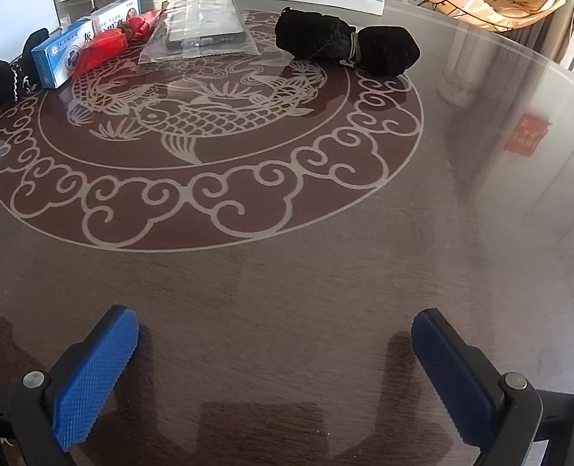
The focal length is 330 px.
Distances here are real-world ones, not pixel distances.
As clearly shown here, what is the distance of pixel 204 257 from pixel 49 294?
7.5 centimetres

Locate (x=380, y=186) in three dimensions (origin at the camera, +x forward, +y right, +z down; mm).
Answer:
(164, 49, -24)

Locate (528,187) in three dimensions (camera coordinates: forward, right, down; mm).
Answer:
(177, 167, -29)

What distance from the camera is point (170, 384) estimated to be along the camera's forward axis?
0.336ft

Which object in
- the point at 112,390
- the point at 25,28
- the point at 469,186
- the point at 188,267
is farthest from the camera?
the point at 25,28

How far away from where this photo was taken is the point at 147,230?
0.454 feet

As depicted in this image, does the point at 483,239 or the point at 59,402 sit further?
the point at 483,239

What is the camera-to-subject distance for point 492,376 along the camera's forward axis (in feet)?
0.223

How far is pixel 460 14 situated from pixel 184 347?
2.082 metres

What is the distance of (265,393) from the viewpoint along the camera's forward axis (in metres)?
0.104

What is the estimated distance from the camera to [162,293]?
12.3cm

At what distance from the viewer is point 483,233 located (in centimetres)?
15.1

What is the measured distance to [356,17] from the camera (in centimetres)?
33.3

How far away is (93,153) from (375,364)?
0.186 metres

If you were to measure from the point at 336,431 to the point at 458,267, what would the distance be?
0.092 metres

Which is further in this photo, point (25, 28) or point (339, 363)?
point (25, 28)

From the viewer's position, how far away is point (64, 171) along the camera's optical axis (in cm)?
15.6

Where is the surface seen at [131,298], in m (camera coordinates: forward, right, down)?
(0.120, -0.063, 0.027)

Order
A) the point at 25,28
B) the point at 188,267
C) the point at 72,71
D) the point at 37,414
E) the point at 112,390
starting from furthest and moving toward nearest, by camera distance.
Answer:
the point at 25,28 → the point at 72,71 → the point at 188,267 → the point at 112,390 → the point at 37,414

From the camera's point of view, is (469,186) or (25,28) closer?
(469,186)

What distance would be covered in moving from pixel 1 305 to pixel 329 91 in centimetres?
24.0

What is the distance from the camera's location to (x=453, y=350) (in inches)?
3.25

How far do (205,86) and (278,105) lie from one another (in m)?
0.057
